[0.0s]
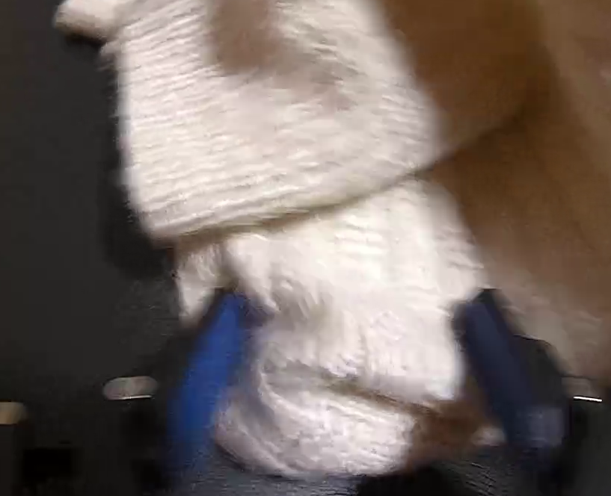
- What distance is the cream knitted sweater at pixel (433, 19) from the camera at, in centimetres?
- 12.3cm
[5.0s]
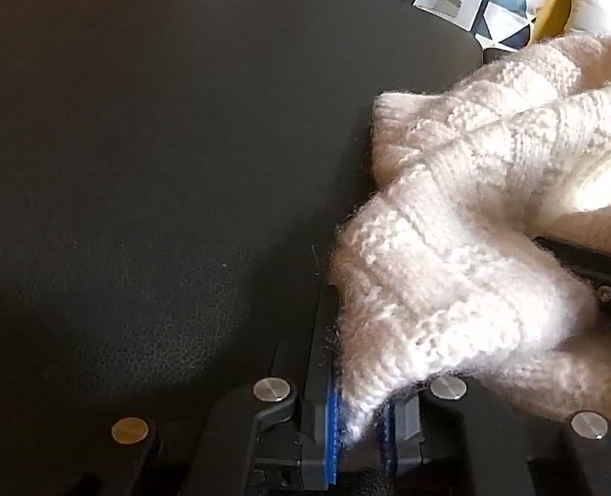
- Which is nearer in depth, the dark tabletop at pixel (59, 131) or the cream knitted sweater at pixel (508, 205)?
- the cream knitted sweater
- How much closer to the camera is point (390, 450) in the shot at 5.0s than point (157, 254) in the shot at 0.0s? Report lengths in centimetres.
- 6.1cm
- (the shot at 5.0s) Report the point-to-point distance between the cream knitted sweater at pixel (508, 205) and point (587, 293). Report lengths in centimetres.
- 4.5cm
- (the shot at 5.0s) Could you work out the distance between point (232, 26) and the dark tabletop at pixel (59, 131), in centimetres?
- 17.3cm
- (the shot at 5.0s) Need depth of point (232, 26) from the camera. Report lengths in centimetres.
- 31.0cm
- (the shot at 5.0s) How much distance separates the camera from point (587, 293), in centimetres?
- 12.7cm
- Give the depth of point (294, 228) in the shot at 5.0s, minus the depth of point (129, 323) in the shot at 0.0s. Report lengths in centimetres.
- 5.6cm
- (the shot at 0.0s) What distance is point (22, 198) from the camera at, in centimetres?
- 14.8cm
